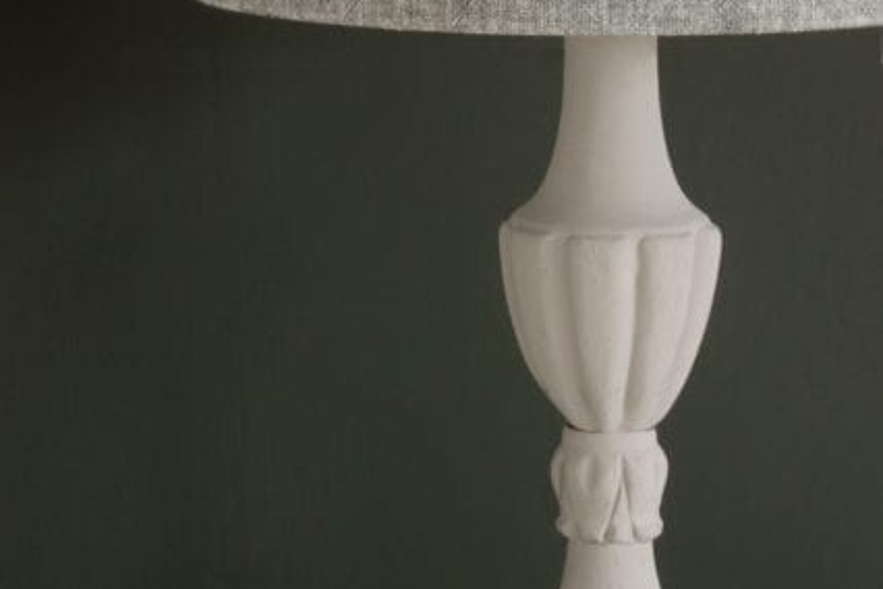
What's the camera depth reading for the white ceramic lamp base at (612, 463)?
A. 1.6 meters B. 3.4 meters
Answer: A. 1.6 meters
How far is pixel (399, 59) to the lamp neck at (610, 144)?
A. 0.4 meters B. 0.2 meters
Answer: B. 0.2 meters
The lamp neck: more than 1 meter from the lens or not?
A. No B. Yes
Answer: B. Yes
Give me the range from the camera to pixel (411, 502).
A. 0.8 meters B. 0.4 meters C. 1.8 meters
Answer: C. 1.8 meters
